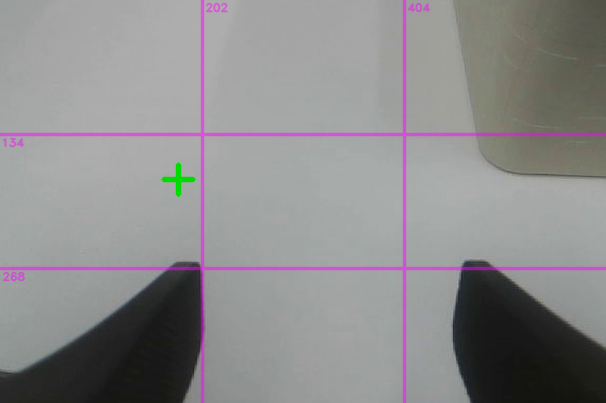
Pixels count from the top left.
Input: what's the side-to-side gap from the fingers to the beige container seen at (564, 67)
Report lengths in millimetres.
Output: 157 mm to the right
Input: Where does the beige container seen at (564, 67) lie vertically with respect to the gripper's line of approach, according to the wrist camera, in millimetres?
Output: 9 mm up
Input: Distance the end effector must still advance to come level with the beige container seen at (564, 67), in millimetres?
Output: About 235 mm
